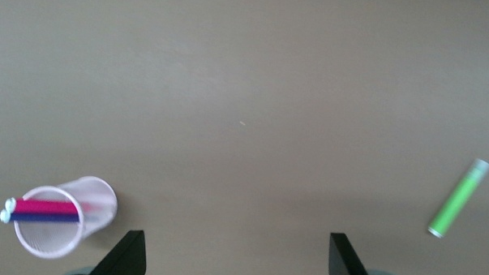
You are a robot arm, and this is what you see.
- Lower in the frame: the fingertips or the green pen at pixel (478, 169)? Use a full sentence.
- The fingertips are lower in the frame.
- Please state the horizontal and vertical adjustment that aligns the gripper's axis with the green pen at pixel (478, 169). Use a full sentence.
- The gripper should go 33.6 centimetres to the right and 4.0 centimetres down.
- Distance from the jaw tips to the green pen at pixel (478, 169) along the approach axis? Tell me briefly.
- Close to 29.2 centimetres.
